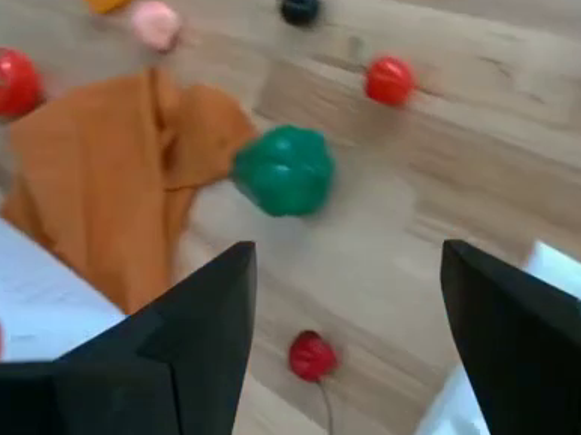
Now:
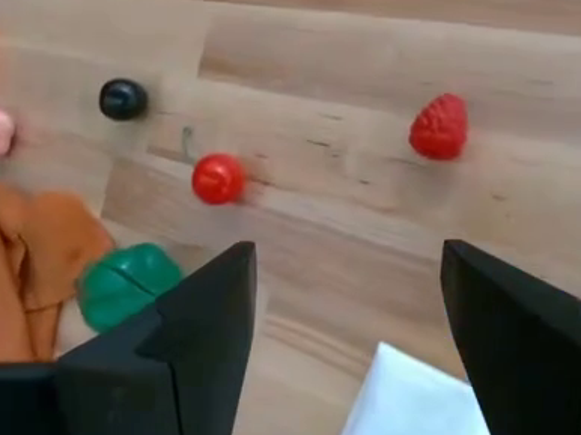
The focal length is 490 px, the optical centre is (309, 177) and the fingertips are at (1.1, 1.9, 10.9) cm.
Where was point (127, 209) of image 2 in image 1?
[280, 108]
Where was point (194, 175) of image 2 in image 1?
[368, 74]
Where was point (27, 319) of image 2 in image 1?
[166, 197]
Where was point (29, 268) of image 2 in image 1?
[175, 150]
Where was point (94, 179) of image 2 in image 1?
[250, 78]
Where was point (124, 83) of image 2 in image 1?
out of view
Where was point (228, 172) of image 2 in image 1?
[402, 75]
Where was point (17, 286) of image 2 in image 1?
[162, 165]
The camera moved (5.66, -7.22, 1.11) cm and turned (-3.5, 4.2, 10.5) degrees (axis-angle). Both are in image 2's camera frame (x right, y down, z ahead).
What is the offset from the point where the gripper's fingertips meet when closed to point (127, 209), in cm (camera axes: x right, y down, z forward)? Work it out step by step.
Match in image 1: (280, 108)
Lens distortion: small
Corrected for the turn = (280, 108) rotated by (3.5, -4.2, -10.5) degrees = (228, 87)
Shift in y = 87 − 209 = -122 px
Pixels from centre = 87 − 177 = -90 px
Depth = (focal length × move down − pixels from centre × move ahead) / shift = (490 × (-7.22) − (-90) × 1.11) / (-122) = (-3537.8 − (-99.9)) / (-122) = -3437.9 / (-122) = 28.2 cm
Right of the camera = (x − centre x) × depth / focal length = (127 − 309) × 28.2 / 490 = -10.5 cm
Down from the camera = (y − centre y) × depth / focal length = (209 − 177) × 28.2 / 490 = 1.8 cm
From the fingertips = (right, down, depth) − fingertips = (-10.5, 1.8, 28.2) − (1.1, 1.9, 10.9) = (-11.6, -0.1, 17.3) cm
Would closing now pinch that exact spot? no
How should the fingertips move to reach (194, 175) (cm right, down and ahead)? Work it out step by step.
Match in image 1: (368, 74)
Lens distortion: small
Corrected for the turn = (368, 74) rotated by (3.5, -4.2, -10.5) degrees = (310, 37)
Shift in y = 37 − 175 = -138 px
Pixels from centre = 37 − 177 = -140 px
Depth = (focal length × move down − pixels from centre × move ahead) / shift = (490 × (-7.22) − (-140) × 1.11) / (-138) = (-3537.8 − (-155.4)) / (-138) = -3382.4 / (-138) = 24.5 cm
Right of the camera = (x − centre x) × depth / focal length = (194 − 309) × 24.5 / 490 = -5.8 cm
Down from the camera = (y − centre y) × depth / focal length = (175 − 177) × 24.5 / 490 = -0.1 cm
From the fingertips = (right, down, depth) − fingertips = (-5.8, -0.1, 24.5) − (1.1, 1.9, 10.9) = (-6.9, -2.0, 13.6) cm
Would closing now pinch that exact spot? no
